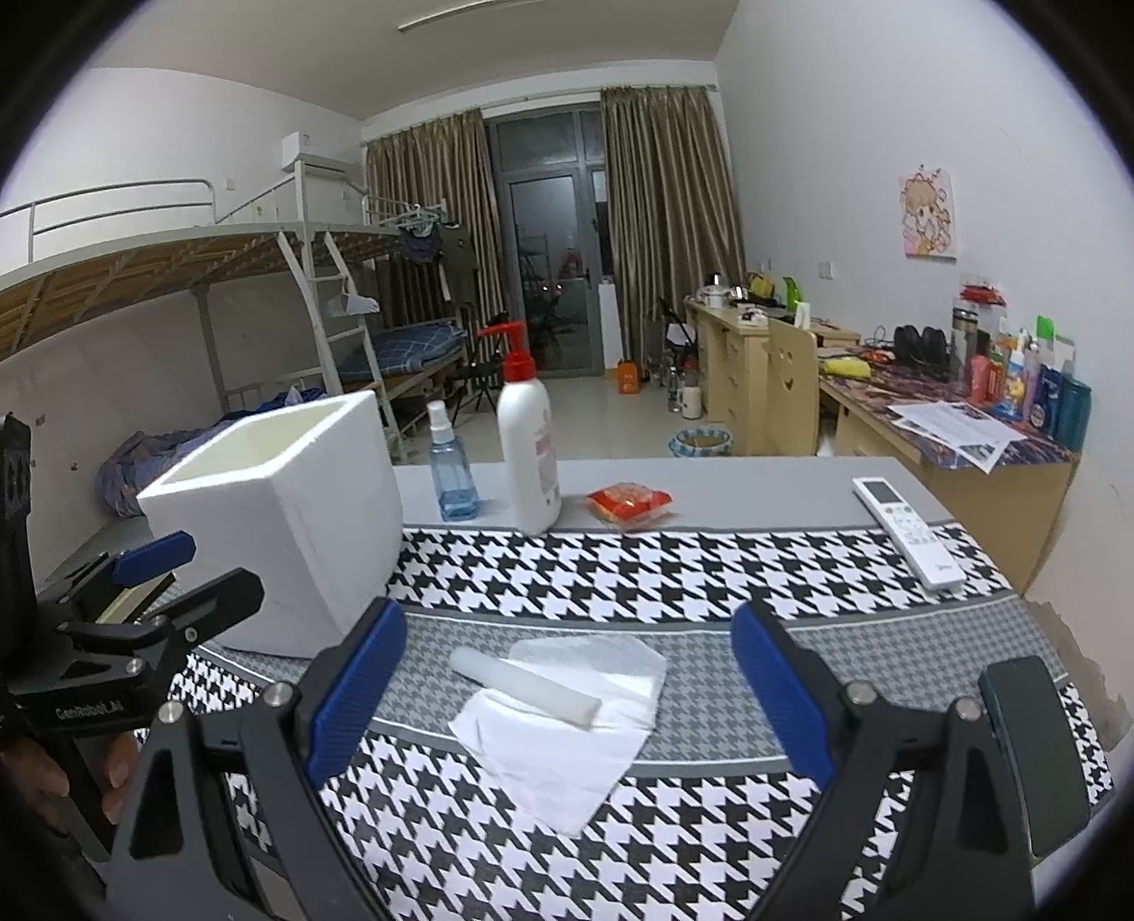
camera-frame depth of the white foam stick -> About 9.8 in.
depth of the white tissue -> About 8.1 in.
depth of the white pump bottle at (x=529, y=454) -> About 15.0 in.
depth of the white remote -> About 12.3 in.
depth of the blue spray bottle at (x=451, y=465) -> About 17.2 in.
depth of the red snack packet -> About 16.2 in.
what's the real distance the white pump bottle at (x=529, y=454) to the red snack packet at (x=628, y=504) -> Just about 4.2 in.
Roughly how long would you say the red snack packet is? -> About 3.1 in.
